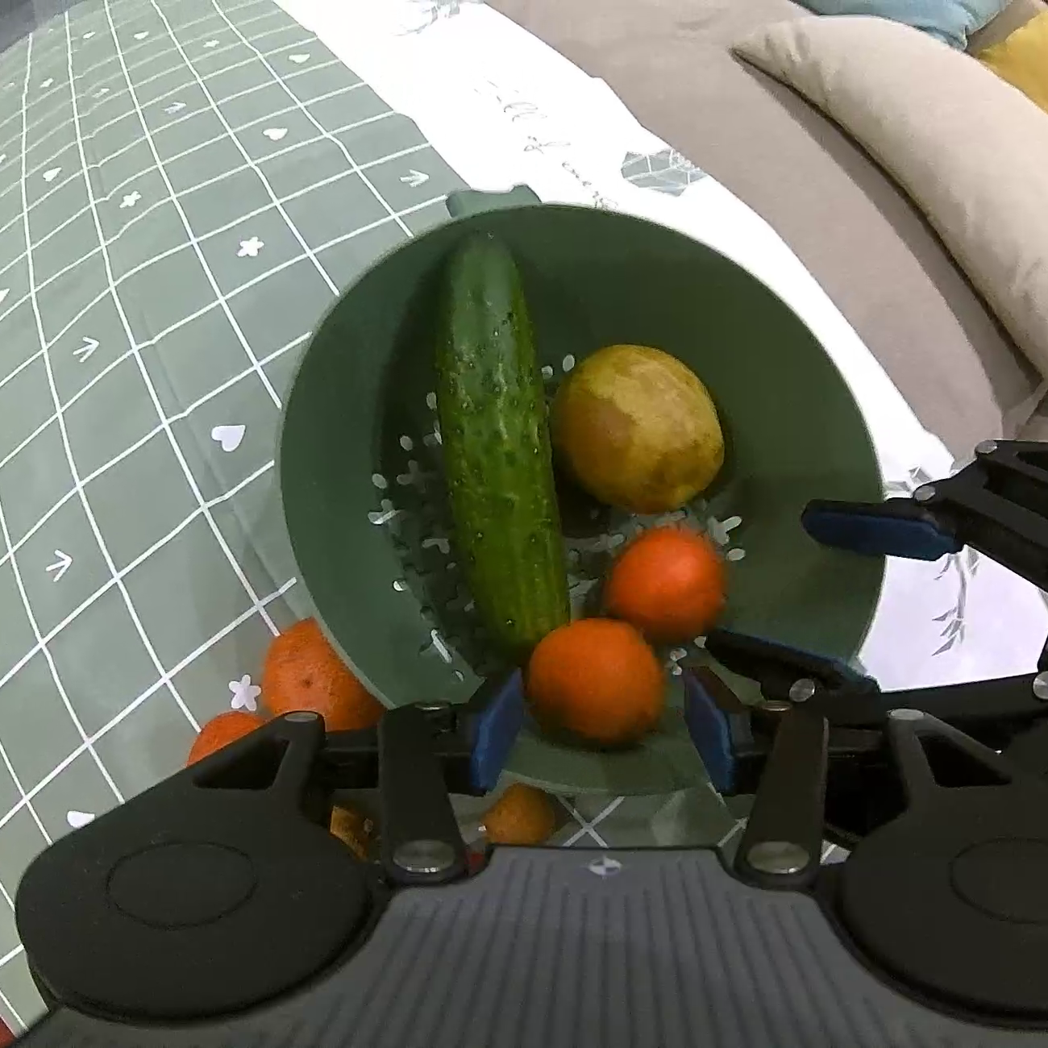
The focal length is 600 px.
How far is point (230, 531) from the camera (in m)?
0.20
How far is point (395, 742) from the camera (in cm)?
8.8
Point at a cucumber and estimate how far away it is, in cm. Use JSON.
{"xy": [500, 451], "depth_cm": 18.3}
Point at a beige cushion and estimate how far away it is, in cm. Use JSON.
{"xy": [962, 201], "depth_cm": 34.5}
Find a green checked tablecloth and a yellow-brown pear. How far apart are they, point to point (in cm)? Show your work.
Green checked tablecloth: at (117, 322), depth ≈ 20.5 cm
Yellow-brown pear: at (641, 428), depth ≈ 20.1 cm
Difference across the image ≈ 25.7 cm
Depth difference = 20.5 - 20.1 = 0.4 cm
Total distance = sqrt(difference across the image^2 + depth difference^2) = sqrt(25.7^2 + 0.4^2) = 25.7 cm
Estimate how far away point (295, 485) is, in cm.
14.5
